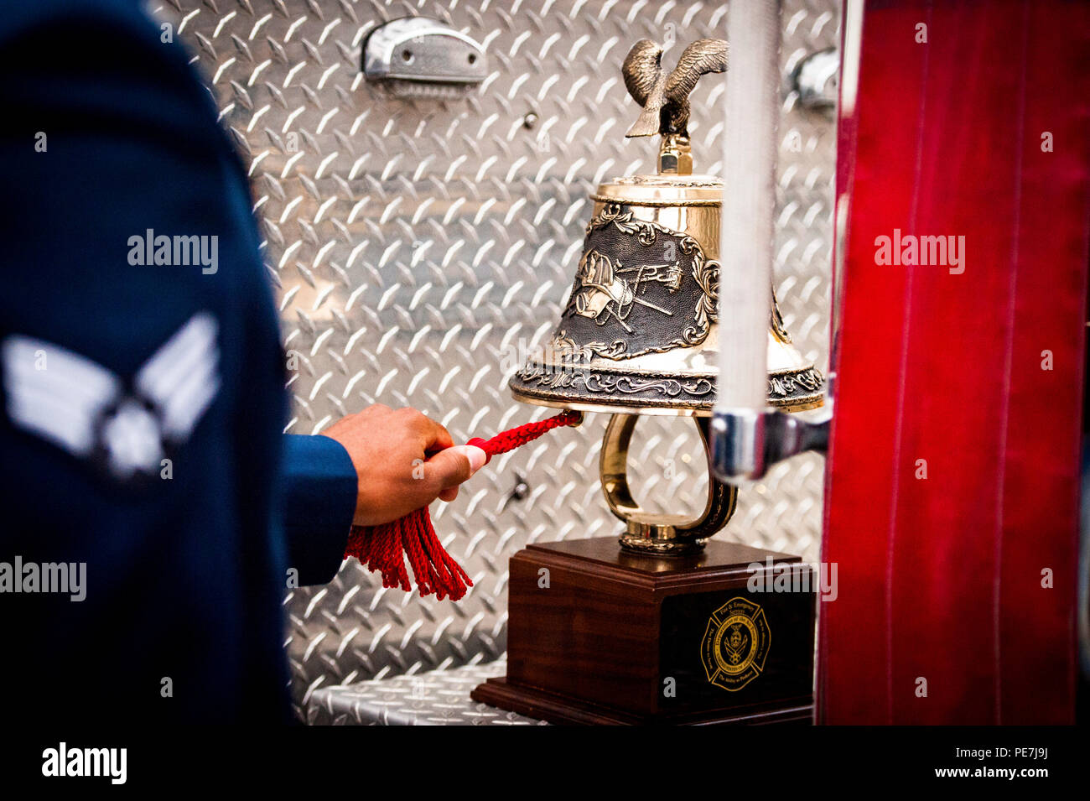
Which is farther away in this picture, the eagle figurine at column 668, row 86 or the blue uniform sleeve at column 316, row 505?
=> the eagle figurine
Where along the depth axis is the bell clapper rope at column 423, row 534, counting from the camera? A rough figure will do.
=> about 5ft
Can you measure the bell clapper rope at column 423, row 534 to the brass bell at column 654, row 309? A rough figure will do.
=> about 1ft
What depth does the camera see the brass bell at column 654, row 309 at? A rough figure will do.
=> about 5ft
